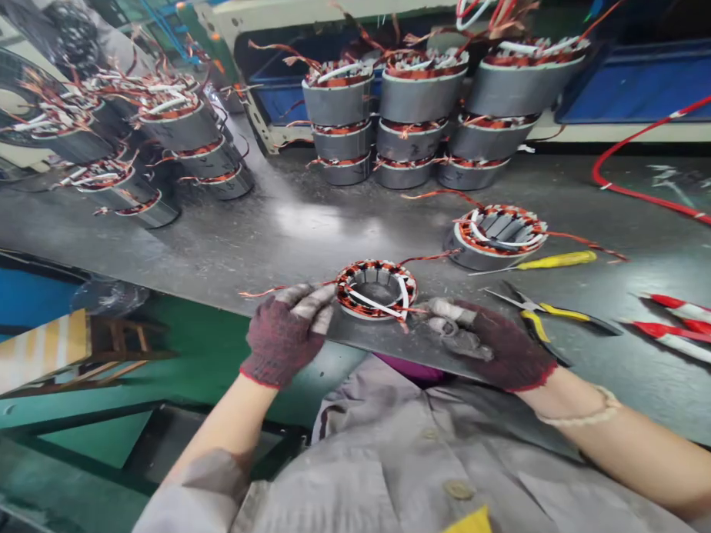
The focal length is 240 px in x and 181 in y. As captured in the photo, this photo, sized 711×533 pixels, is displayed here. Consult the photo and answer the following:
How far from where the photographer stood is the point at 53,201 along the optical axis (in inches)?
25.46

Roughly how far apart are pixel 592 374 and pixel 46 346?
4.807 ft

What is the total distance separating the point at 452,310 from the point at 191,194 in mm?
718

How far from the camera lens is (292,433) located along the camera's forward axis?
2.681 feet

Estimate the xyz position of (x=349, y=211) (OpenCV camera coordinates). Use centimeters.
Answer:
(-1.8, -16.6, 54.7)

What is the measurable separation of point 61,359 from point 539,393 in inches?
49.94

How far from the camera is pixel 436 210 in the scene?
516 mm

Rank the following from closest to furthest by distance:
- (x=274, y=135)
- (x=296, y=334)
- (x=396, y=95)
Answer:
(x=296, y=334) → (x=396, y=95) → (x=274, y=135)

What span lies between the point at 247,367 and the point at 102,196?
0.542 meters

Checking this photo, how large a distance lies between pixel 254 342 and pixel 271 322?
0.040 metres

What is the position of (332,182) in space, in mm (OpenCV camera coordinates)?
(-59, -264, 566)

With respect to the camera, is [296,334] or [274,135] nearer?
[296,334]

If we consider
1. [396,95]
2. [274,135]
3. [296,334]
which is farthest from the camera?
[274,135]

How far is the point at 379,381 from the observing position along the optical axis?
0.465 metres

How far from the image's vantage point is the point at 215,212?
563mm

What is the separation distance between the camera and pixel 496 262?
0.448 meters

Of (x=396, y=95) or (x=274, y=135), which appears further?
(x=274, y=135)

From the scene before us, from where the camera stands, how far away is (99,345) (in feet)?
2.707

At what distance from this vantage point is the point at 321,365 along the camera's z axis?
1.040 m

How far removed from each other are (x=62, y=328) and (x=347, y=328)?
1.151 m

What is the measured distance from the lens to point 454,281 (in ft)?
1.421

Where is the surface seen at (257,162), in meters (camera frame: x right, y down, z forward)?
(-0.283, -0.393, 0.653)
